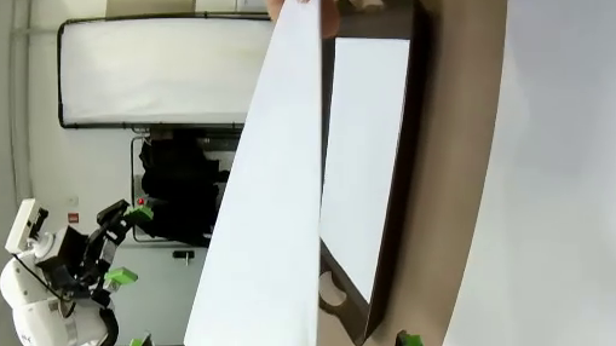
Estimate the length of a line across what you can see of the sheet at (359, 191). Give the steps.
Actual size: about 30.4 cm
Opposite edges: (351, 281), (373, 38)
Size in the image = sqrt((373 - 351)^2 + (281 - 38)^2) = 244 px
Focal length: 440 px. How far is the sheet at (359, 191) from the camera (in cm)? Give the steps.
Distance from the camera = focal length * actual size / size in the image = 440 * 30.4 / 244 = 54.8 cm
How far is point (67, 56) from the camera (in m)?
3.590
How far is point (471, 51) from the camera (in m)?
0.309
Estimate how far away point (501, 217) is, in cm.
28.8
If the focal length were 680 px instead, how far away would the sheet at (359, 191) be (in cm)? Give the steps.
Distance from the camera = focal length * actual size / size in the image = 680 * 30.4 / 244 = 84.7 cm
